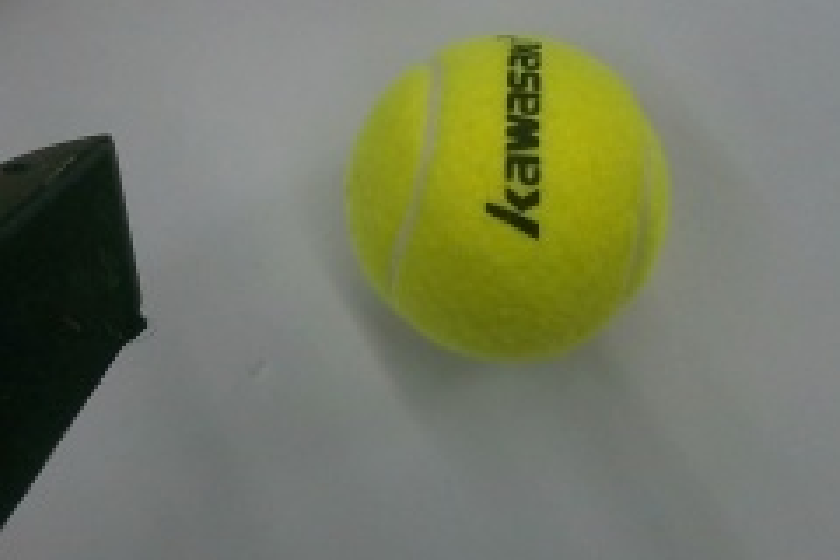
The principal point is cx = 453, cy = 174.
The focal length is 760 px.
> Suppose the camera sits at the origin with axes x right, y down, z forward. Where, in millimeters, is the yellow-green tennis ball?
[10, 2, 132]
